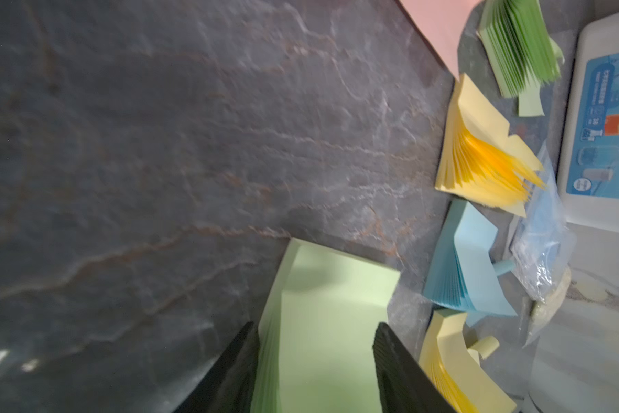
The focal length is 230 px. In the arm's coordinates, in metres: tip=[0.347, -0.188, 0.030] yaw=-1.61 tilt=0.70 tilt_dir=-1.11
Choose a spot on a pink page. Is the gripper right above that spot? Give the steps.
Pink page: at (439, 18)
Going straight down, the gripper lands at: (295, 318)
Offset right in the picture ≈ 0.102 m
Offset up in the picture ≈ 0.148 m
Picture right, in the arm's axes = (cos(yaw), sin(yaw)) = (cos(-1.61), sin(-1.61)) = (-0.039, -0.999)
Picture up, in the arm's axes = (-sin(yaw), cos(yaw)) = (0.999, -0.039)
Move = offset right × picture right + offset up × picture up = 0.102 × (-0.039, -0.999) + 0.148 × (0.999, -0.039) = (0.144, -0.108) m
Target = tip + move = (0.347, -0.188) + (0.144, -0.108) = (0.491, -0.296) m
Length of the move = √(0.144² + (-0.108)²) = 0.180 m
Lined up (within 0.02 m)? 0.180 ≥ 0.02, so no
